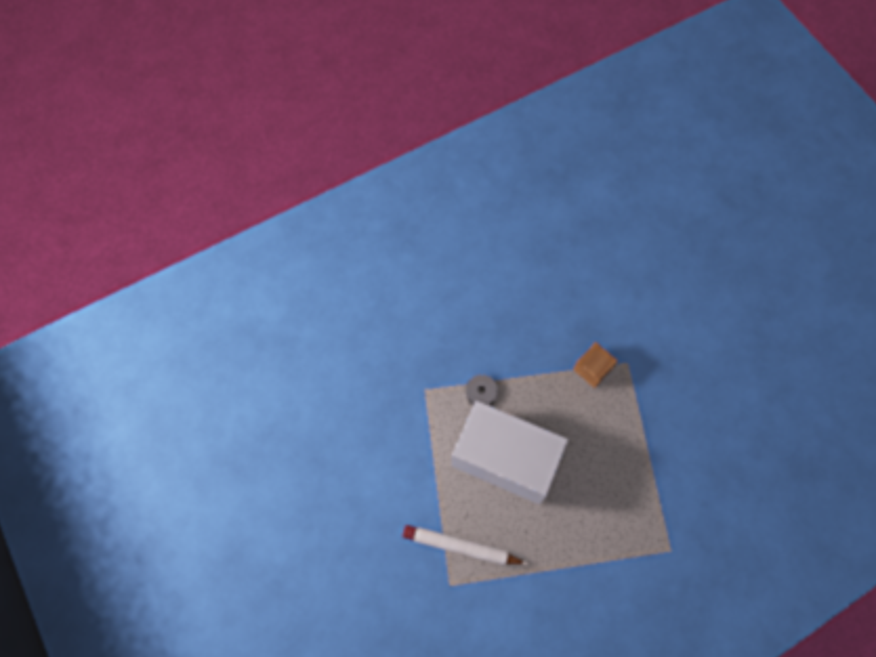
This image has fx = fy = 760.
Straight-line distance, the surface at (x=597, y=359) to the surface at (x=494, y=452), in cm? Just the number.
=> 18.0
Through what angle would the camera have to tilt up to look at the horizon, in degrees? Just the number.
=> 69
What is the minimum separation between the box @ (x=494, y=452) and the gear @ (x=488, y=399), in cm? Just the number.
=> 1.0
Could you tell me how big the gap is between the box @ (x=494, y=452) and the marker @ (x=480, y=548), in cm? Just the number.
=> 6.5
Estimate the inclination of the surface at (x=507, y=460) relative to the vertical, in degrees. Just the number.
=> 90
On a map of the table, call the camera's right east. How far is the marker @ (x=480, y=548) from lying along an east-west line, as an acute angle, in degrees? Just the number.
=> 15
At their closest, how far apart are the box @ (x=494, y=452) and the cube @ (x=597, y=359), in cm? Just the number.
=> 9.2
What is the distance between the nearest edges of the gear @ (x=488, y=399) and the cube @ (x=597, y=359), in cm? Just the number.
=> 9.9
